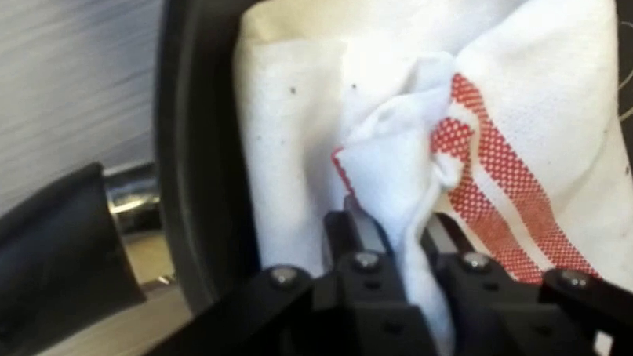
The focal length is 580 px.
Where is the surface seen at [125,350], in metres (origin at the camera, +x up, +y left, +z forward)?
(-0.068, 0.075, 0.223)

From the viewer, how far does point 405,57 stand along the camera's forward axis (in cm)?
17.6

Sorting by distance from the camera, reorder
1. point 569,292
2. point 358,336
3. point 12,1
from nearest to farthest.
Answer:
1. point 358,336
2. point 569,292
3. point 12,1

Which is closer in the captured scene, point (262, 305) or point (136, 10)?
point (262, 305)

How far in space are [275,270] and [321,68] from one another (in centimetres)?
6.9

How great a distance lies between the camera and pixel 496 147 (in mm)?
176

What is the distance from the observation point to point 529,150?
180 millimetres

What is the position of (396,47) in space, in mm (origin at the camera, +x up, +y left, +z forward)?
(40, -24, 176)

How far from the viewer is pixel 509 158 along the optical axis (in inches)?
7.03

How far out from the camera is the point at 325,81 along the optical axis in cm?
16.7

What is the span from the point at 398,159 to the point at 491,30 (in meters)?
0.053

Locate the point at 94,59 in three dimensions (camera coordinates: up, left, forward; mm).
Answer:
(35, 66, 168)

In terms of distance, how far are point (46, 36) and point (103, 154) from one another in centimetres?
4.1

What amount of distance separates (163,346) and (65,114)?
4.03 inches

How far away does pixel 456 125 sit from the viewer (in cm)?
16.4

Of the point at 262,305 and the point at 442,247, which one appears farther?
the point at 442,247

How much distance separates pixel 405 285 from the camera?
135 mm

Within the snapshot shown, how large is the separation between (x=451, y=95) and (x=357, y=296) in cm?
7.7

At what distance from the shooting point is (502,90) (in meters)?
0.174

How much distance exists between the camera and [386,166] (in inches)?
5.89

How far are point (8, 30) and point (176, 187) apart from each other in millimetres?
66

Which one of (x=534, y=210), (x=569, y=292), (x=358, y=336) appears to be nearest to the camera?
(x=358, y=336)

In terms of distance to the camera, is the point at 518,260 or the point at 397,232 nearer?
the point at 397,232
